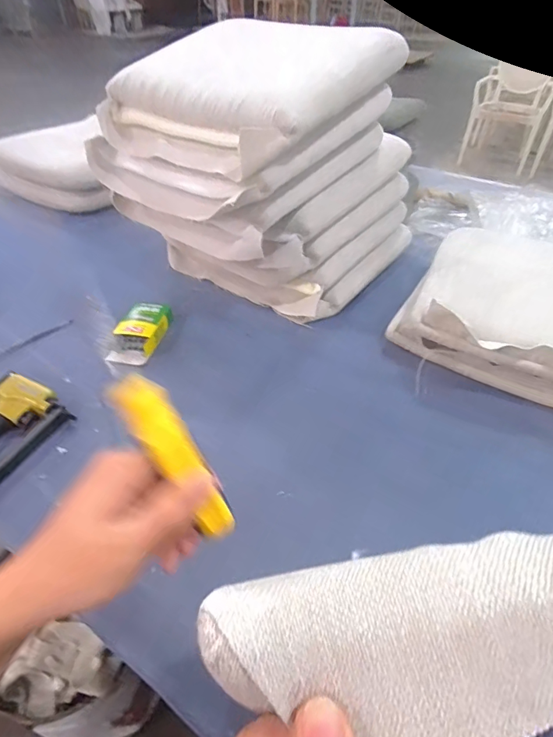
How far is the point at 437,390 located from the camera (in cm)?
77.5

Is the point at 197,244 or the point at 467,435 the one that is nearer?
the point at 467,435

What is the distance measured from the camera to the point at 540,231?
145.2 cm

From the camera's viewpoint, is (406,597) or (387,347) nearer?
(406,597)

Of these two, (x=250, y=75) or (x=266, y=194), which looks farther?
(x=250, y=75)

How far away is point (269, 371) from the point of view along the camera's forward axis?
0.80 meters

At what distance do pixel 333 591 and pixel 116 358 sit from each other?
75.7 cm

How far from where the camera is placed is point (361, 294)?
1.01 metres

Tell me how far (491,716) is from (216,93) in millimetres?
834

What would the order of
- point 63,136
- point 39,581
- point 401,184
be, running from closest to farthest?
point 39,581
point 401,184
point 63,136

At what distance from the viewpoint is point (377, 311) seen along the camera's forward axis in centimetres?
96.7

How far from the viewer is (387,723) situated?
15.4 centimetres

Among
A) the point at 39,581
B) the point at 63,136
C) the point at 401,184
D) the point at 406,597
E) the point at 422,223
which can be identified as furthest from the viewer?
the point at 422,223

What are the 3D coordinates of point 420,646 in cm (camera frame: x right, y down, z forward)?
(4.9, 9.4, 15.1)

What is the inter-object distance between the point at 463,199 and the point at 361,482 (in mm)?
1482

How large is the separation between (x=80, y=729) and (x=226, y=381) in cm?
72.7

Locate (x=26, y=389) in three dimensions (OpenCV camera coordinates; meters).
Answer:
(-0.398, 0.033, 0.714)

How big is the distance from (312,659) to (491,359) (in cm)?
66.8

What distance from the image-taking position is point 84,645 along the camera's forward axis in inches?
34.03

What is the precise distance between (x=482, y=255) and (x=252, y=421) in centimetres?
55.8

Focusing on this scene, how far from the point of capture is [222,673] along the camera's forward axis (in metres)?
0.16

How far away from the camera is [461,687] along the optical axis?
149 mm

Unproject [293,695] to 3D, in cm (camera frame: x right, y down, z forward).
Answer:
(0.6, 11.5, 15.8)
